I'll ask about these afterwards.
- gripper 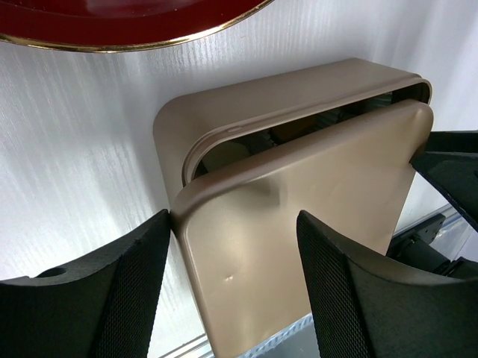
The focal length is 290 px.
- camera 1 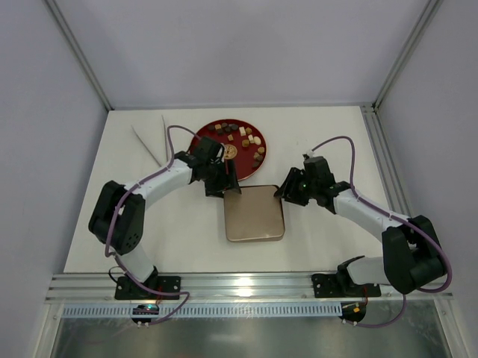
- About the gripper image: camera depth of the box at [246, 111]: 15.1 centimeters.
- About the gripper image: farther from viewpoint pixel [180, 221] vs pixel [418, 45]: Pixel [418, 45].
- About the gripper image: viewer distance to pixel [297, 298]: 21.9 centimeters.
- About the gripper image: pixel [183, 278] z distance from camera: 26.5 centimeters.
